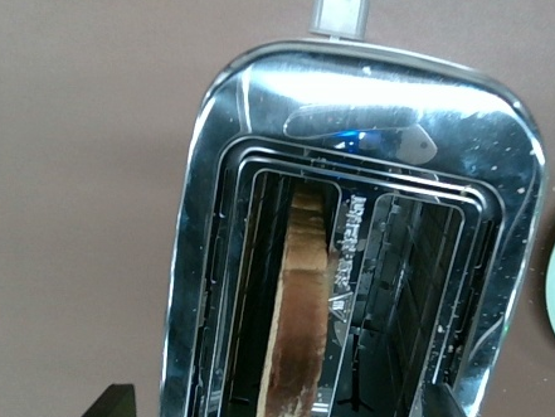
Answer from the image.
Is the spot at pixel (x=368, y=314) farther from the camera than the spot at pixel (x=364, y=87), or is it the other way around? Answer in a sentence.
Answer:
My answer is the spot at pixel (x=368, y=314).
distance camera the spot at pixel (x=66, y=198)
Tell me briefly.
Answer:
Roughly 0.424 meters from the viewpoint.
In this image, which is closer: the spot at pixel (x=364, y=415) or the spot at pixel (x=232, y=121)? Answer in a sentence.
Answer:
It's the spot at pixel (x=232, y=121).
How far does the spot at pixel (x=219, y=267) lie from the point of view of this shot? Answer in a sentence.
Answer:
It's about 0.217 meters away.
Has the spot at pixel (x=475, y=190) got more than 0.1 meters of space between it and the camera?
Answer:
Yes.
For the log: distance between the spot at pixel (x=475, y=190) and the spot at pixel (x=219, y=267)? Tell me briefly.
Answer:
Best guess: 0.113 meters.
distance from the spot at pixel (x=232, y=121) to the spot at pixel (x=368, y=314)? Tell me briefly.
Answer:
About 0.186 meters.
